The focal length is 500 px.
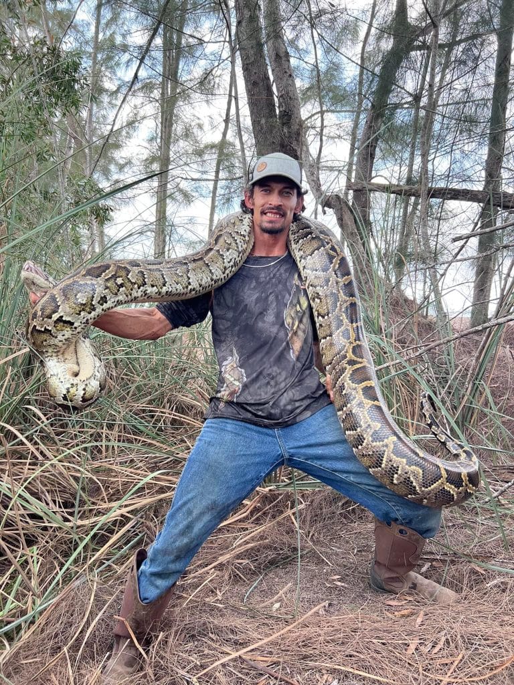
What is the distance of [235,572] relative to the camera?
3406 millimetres

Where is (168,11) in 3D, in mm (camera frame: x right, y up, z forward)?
(-950, 3581, 5402)

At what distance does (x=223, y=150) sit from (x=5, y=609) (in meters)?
6.99

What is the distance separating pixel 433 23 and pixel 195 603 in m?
5.12

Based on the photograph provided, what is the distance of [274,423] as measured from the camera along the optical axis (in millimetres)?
3131

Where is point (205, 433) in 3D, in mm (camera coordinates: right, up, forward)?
(-319, -565, 3117)

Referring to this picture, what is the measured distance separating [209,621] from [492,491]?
228cm

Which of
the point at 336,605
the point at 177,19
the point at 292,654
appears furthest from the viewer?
the point at 177,19

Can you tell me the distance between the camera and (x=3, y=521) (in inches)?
125

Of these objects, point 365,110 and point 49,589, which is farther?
point 365,110

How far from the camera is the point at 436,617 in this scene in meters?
2.75

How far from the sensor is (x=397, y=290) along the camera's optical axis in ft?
16.8

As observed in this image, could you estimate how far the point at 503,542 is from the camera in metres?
3.23

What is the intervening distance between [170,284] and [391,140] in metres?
3.55

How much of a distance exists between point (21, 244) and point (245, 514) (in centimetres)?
292

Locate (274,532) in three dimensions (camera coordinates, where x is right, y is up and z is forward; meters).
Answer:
(0.13, -1.44, 3.79)

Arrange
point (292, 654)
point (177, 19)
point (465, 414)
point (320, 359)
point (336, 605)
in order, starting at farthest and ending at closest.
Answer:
point (177, 19) → point (465, 414) → point (320, 359) → point (336, 605) → point (292, 654)

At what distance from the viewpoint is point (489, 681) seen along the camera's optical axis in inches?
89.7

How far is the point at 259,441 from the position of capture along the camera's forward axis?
310 cm

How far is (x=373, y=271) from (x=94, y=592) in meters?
3.32

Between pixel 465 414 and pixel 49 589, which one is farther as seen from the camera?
pixel 465 414

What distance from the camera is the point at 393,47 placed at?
520cm
